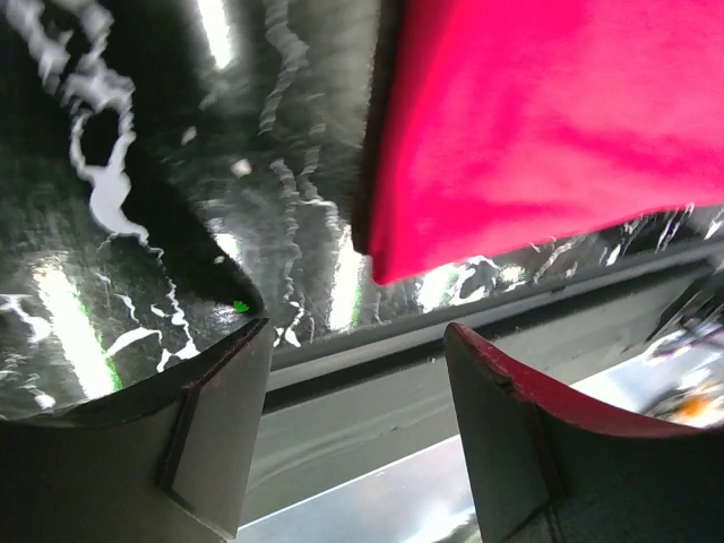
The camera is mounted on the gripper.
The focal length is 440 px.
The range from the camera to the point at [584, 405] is 81 mm.
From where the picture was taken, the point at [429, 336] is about 225 mm away.
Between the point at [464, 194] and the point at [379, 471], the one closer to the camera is the point at [464, 194].
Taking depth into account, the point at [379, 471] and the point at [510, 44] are 290 mm apart.
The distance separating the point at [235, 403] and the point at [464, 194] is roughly 90 mm.
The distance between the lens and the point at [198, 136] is 100 mm.
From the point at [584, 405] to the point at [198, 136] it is 99 mm.
